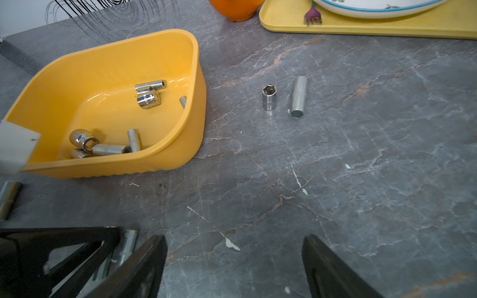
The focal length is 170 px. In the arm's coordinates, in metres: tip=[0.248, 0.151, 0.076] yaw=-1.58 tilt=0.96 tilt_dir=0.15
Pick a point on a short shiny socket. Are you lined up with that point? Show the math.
Short shiny socket: at (269, 91)
Spot straight below the gripper: (251, 243)
Gap right in the picture ≈ 0.031 m
Gap up in the picture ≈ 0.147 m
Picture right, in the arm's axes = (cos(yaw), sin(yaw)) = (cos(-1.58), sin(-1.58)) = (-0.009, -1.000)
Picture up, in the arm's axes = (-sin(yaw), cos(yaw)) = (1.000, -0.009)
Move = gap right × picture right + gap up × picture up = 0.031 × (-0.009, -1.000) + 0.147 × (1.000, -0.009) = (0.147, -0.032) m
Goal = tip + move = (0.248, 0.151) + (0.147, -0.032) = (0.395, 0.119) m
Length of the move = √(0.147² + (-0.032)²) = 0.150 m
Lined up (within 0.02 m)? 0.150 ≥ 0.02, so no
